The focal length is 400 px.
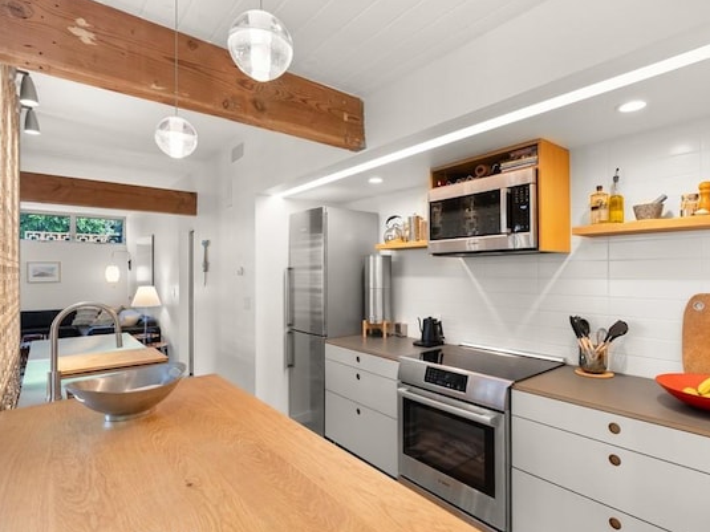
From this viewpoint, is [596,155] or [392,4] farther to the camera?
[596,155]

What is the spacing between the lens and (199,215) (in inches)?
194

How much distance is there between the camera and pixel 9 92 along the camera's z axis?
2.57 m

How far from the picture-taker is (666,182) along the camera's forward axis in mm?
1871

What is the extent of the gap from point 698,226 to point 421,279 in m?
1.85

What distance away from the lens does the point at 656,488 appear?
142 centimetres

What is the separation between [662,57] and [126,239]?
391 inches

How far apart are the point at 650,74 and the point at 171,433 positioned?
212cm

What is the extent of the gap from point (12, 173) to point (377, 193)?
2.62 metres

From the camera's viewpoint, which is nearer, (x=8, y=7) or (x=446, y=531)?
(x=446, y=531)

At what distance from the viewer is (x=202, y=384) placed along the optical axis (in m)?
1.94

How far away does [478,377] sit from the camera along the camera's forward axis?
2.01 metres

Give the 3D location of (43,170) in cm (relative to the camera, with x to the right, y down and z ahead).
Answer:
(-382, -117, 517)

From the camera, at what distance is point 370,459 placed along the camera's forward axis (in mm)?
2722

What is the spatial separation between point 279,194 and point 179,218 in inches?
111

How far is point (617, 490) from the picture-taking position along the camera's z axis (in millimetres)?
1524

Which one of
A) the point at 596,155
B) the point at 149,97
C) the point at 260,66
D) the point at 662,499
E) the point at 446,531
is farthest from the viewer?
the point at 596,155

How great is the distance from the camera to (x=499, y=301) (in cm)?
261

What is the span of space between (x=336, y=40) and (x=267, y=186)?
1657 millimetres

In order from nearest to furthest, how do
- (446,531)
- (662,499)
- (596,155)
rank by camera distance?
1. (446,531)
2. (662,499)
3. (596,155)

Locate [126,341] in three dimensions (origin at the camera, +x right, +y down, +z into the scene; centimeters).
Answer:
(-227, 76, 414)

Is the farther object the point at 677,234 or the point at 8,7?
the point at 677,234

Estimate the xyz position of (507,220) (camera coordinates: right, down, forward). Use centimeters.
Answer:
(84, -25, 214)
